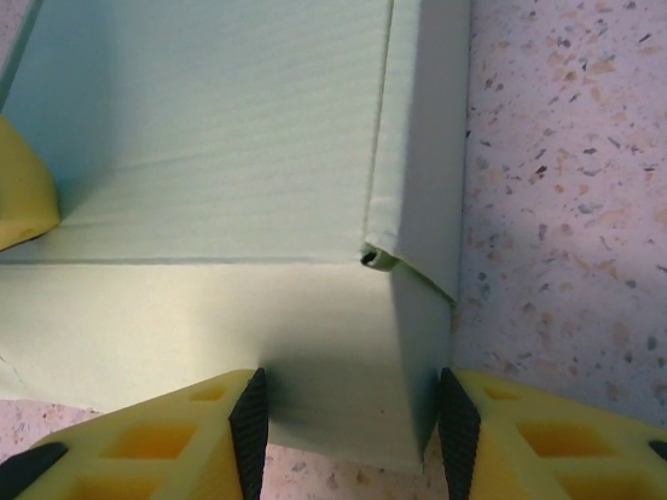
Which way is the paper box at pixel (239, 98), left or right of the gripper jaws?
Left.
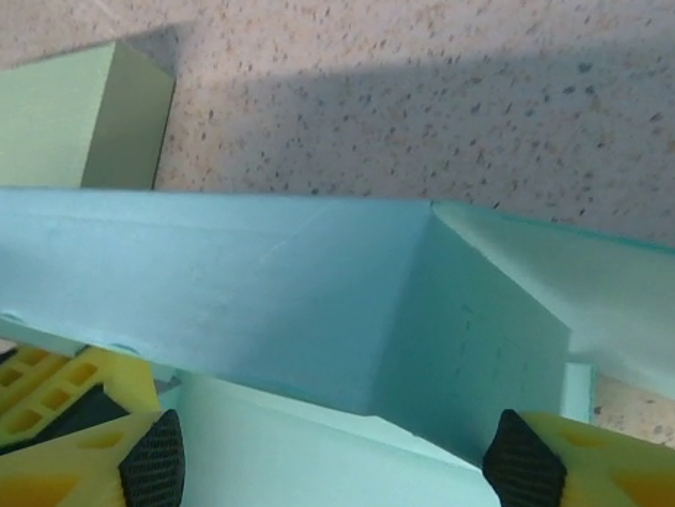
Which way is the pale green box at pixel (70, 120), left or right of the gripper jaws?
Left.
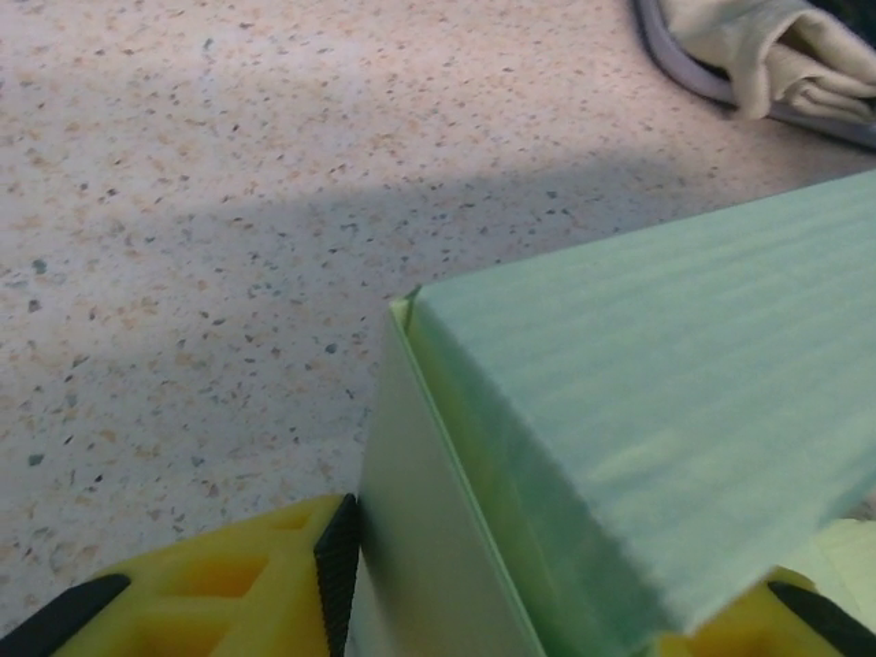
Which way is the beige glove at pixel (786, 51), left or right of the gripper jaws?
Right.
